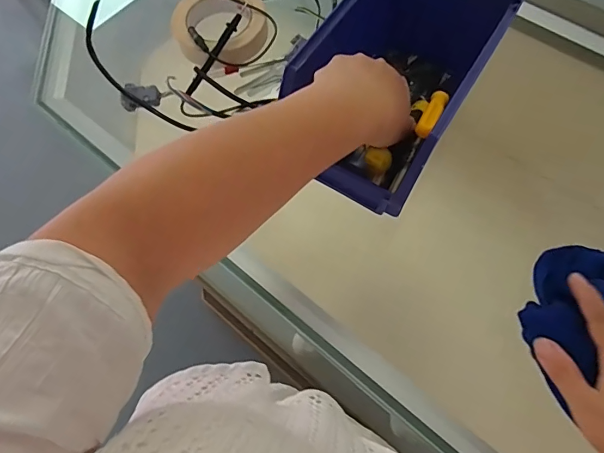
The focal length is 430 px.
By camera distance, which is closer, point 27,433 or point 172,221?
point 27,433

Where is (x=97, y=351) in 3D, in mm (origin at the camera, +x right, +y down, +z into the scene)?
(-93, 56, 198)

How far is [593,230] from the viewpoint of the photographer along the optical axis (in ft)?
2.50

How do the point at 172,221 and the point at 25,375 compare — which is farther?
the point at 172,221

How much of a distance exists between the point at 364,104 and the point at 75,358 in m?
0.22

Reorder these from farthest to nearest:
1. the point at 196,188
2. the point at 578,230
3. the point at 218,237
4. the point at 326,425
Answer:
1. the point at 578,230
2. the point at 326,425
3. the point at 218,237
4. the point at 196,188

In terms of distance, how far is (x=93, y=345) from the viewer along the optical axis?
19.7 centimetres

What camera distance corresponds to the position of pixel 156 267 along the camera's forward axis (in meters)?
0.24

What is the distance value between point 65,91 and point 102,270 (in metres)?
0.41

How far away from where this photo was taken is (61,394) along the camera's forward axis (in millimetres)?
183

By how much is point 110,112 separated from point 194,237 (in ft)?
1.33

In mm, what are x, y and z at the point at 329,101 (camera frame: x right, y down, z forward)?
(18, -83, 282)

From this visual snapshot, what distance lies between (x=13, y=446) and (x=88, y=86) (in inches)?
19.38

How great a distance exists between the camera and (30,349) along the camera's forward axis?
181 millimetres

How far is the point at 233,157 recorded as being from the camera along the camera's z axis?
25.4 cm

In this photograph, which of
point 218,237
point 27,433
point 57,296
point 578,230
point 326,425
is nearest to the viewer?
point 27,433

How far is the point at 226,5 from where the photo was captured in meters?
0.54

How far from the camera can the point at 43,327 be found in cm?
18.6

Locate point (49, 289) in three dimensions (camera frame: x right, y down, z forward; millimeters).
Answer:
(-114, 28, 194)

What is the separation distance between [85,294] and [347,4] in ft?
1.10

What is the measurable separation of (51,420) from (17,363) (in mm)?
27

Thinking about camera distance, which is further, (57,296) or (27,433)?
(57,296)

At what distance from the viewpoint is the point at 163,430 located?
230mm
